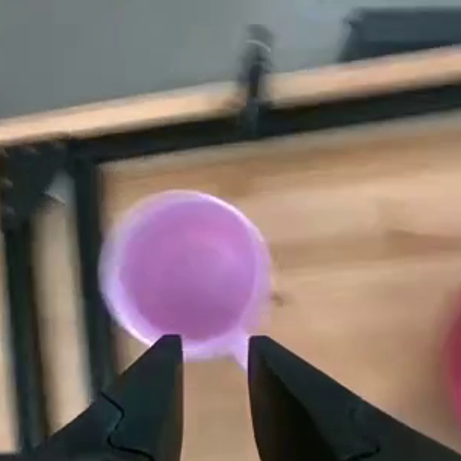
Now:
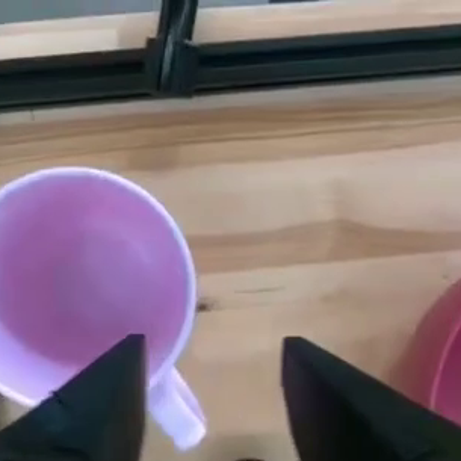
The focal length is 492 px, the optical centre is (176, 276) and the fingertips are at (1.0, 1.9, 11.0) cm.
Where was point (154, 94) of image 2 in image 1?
[237, 140]
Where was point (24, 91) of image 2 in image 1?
[145, 143]
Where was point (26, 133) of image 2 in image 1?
[146, 173]
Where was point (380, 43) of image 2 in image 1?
[410, 90]
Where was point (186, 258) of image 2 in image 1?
[266, 257]
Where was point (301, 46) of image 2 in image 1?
[348, 97]
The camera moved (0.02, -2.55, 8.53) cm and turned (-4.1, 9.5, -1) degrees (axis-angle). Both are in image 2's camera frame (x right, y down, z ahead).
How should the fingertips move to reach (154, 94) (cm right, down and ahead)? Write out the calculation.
In image 1: (237, 140)
Lens distortion: small
Without the rotation = (237, 140) rotated by (4.1, -9.5, 1) degrees = (158, 103)
Disparity in y = 103 − 94 = 9 px, too small to triangulate
Depth ≈ 25.0 cm
Right of the camera = (x − centre x) × depth / focal length = (154 − 176) × 25.0 / 492 = -1.1 cm
Down from the camera = (y − centre y) × depth / focal length = (94 − 276) × 25.0 / 492 = -9.2 cm
From the fingertips = (right, down, depth) − fingertips = (-1.1, -9.2, 25.0) − (1.0, 1.9, 11.0) = (-2.1, -11.1, 14.0) cm
If I closed now, would that point be between the fingertips? no
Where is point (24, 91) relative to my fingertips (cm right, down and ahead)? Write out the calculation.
In image 1: (145, 143)
Lens distortion: small
Without the rotation = (145, 143) rotated by (4.1, -9.5, 1) degrees = (63, 99)
Disparity in x = 63 − 24 = 39 px
Pixels from centre = 63 − 176 = -113 px
Depth = (focal length × move right − pixels from centre × move ahead) / disparity = (492 × 0.02 − (-113) × 8.53) / 39 = (9.84 − (-963.89)) / 39 = 973.73 / 39 = 25.0 cm
Right of the camera = (x − centre x) × depth / focal length = (24 − 176) × 25.0 / 492 = -7.7 cm
Down from the camera = (y − centre y) × depth / focal length = (91 − 276) × 25.0 / 492 = -9.4 cm
From the fingertips = (right, down, depth) − fingertips = (-7.7, -9.4, 25.0) − (1.0, 1.9, 11.0) = (-8.7, -11.3, 14.0) cm
If I closed now, would that point be between the fingertips? no
